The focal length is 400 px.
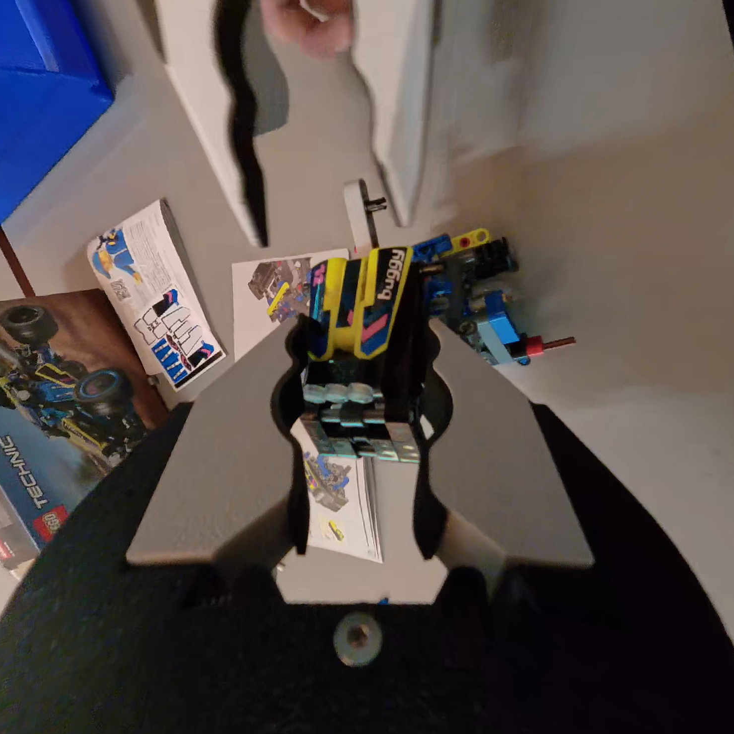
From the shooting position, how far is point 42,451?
30.2cm

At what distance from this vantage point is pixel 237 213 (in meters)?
0.15

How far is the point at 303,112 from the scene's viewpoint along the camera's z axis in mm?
262

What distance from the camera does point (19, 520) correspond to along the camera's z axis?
28.1 centimetres

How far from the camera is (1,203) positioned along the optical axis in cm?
38.3

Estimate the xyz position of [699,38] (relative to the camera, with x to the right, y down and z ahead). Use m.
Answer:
(0.151, -0.149, 0.183)

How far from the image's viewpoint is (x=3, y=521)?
0.949ft

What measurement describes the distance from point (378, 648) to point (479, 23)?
10.94 inches

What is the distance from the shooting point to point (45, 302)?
1.111ft

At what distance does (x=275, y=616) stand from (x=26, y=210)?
518 mm

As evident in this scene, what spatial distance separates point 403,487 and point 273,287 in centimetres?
18.6

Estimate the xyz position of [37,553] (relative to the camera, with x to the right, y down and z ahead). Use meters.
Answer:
(-0.237, 0.133, 0.285)

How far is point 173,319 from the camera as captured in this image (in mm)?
356

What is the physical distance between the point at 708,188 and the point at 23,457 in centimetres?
45.7

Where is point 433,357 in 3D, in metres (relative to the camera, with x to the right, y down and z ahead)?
(0.019, -0.003, 0.115)

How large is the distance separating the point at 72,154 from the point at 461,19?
0.34 meters

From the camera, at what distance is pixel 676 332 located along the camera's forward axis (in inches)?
8.64

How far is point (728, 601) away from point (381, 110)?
333 millimetres
